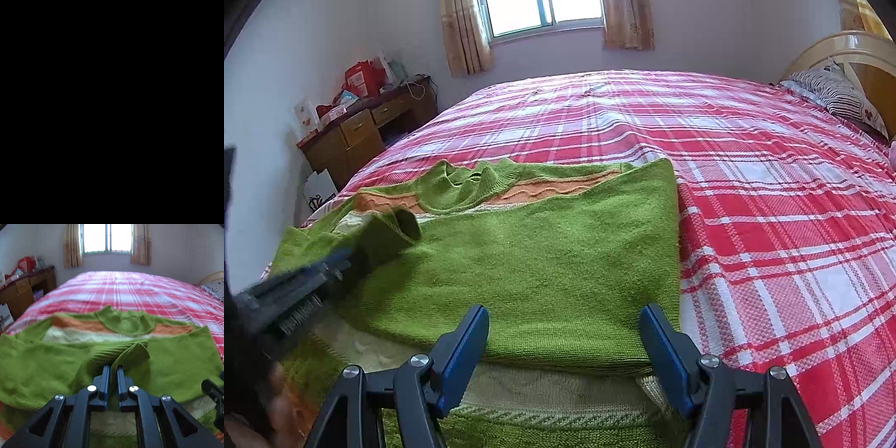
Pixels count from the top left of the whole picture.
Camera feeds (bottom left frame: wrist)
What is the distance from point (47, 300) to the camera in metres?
0.377

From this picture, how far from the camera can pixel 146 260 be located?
1.522 metres

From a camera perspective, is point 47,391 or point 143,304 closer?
point 47,391

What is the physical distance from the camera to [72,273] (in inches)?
70.54

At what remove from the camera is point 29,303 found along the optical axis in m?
1.190

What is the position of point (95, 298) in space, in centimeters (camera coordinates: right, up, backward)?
(-5.9, 13.4, -35.7)

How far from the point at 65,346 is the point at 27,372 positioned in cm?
7.9

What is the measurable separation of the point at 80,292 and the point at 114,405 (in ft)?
1.416

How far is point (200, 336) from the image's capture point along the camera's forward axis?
7.30 inches

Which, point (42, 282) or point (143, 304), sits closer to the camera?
point (143, 304)

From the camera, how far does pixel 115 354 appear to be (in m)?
0.112

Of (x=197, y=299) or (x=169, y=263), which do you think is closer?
(x=197, y=299)

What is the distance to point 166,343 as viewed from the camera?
18.2 cm

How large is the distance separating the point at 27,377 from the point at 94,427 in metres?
0.110

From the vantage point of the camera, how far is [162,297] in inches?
15.47

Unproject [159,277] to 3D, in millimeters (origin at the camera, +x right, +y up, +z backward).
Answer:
(516, 647, -955)

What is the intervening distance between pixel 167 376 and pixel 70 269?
2341 mm
